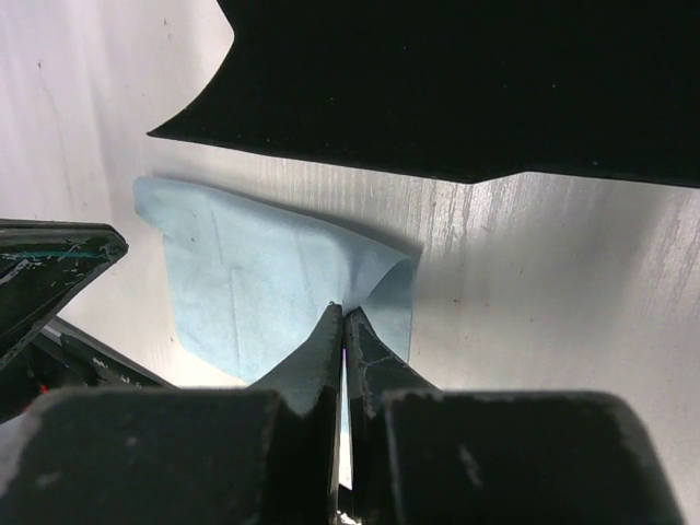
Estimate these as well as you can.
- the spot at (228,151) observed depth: 17.5 centimeters.
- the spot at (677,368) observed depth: 10.8 centimeters.
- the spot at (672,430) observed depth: 11.3 centimeters.
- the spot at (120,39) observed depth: 19.2 centimeters.
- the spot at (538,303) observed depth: 12.3 centimeters.
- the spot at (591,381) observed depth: 12.1 centimeters.
